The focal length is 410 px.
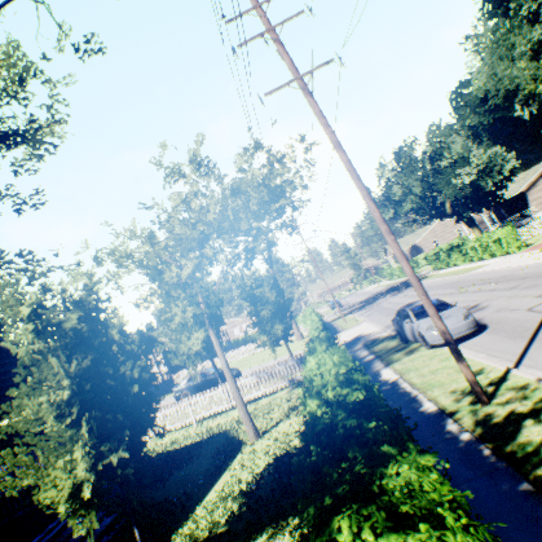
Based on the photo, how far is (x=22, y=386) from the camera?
670 centimetres

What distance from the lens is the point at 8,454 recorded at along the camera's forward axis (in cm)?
715

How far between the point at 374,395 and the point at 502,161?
41134mm

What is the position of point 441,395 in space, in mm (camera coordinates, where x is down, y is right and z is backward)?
(3097, 4305, -11674)

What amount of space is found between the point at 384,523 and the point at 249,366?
113ft

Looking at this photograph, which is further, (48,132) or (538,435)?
(538,435)

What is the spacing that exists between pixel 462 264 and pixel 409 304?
31.9 m

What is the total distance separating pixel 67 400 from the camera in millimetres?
7550

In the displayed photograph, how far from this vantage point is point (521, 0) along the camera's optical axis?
61.8 meters

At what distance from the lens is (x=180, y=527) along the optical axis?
11106 millimetres

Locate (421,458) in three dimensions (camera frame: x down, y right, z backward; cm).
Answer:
(172, 137, -430)

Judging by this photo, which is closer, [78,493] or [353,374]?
[78,493]

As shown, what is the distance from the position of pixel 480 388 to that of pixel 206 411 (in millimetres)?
15571

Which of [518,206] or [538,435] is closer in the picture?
[538,435]

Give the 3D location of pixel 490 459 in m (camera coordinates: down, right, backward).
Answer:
(3.07, 3.59, -7.77)

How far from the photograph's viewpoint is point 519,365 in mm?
11678

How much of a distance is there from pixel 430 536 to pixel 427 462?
1.36 meters

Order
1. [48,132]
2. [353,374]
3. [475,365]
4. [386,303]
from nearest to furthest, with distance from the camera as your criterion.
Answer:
[48,132] < [353,374] < [475,365] < [386,303]

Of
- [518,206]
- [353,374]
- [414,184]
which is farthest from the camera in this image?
[518,206]

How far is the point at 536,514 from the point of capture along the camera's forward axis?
6105mm

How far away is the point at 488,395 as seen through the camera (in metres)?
10.4

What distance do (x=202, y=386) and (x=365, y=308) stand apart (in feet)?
82.8

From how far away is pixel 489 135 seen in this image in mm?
75821
